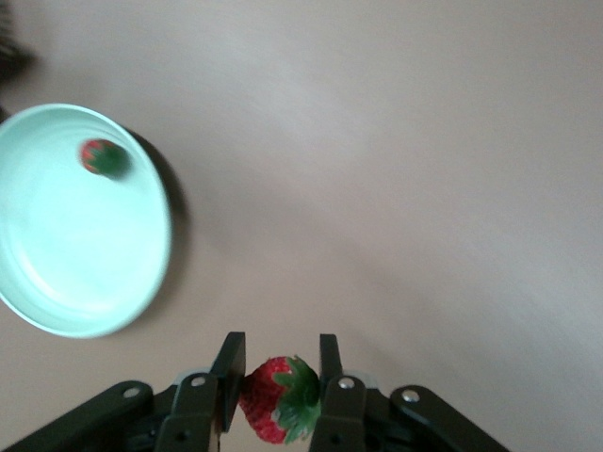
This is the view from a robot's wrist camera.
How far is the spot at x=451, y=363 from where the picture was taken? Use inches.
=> 11.1 in
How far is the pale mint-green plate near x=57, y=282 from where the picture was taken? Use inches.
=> 13.3 in
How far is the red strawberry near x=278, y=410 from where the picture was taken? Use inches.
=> 5.3 in
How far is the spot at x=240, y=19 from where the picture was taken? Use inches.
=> 11.3 in
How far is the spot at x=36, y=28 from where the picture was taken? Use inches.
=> 12.8 in
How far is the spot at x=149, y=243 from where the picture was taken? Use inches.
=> 12.5 in
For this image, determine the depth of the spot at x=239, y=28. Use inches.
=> 11.4 in
